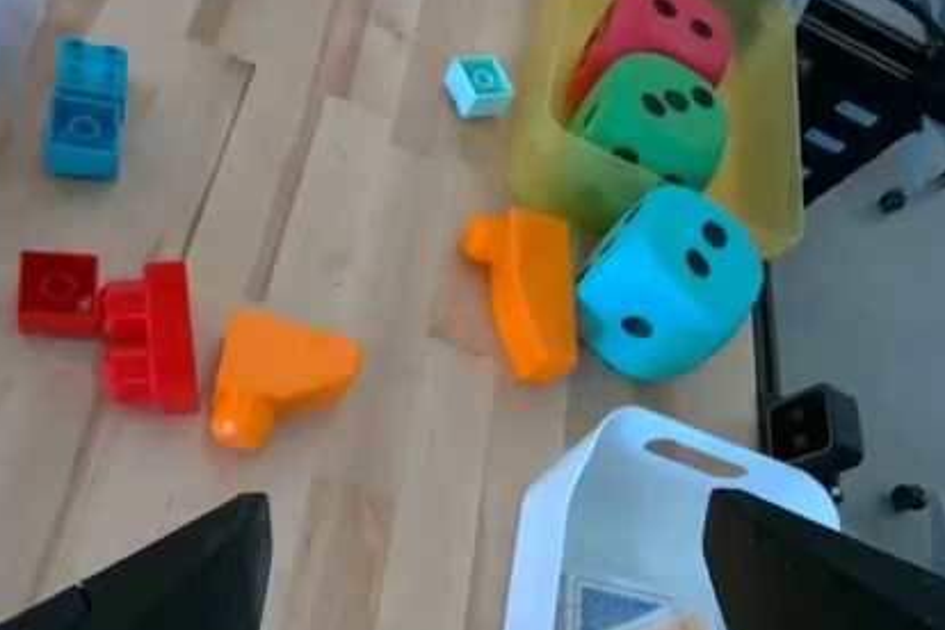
Splitting the picture with one vertical line so the orange block at (291, 364) and the green die at (651, 117) land on different sides, which side gets the orange block at (291, 364): left or right?
left
Hauling the green die at (651, 117) over to the orange block at (291, 364), which side of the green die at (651, 117) is the leading side, left or right?
left
If the photo is cropped starting at the lower edge, would the orange block at (291, 364) be removed before the green die at (651, 117)?
yes
A caption banner slides in from one edge of the photo. From which edge, bottom or top, must it come to cover the green die at (651, 117) before the orange block at (291, 364)?
top
